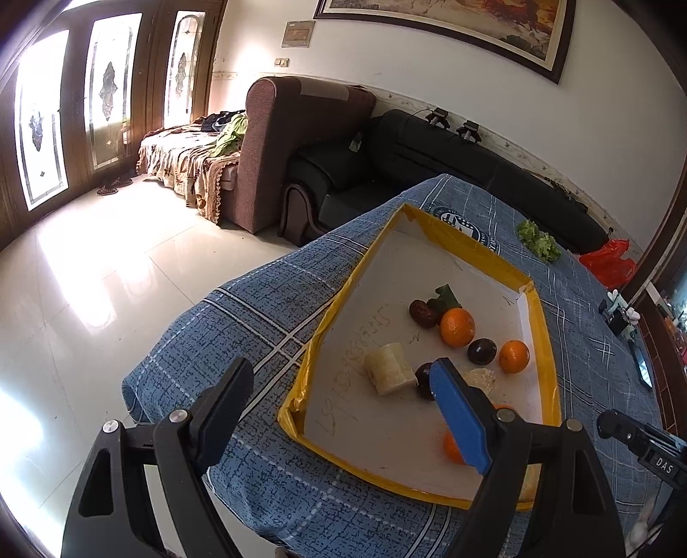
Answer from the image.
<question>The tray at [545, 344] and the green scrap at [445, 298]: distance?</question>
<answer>13.9 centimetres</answer>
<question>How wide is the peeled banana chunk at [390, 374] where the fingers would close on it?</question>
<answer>2.8 centimetres</answer>
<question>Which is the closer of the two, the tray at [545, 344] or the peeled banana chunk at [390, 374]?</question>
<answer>the peeled banana chunk</answer>
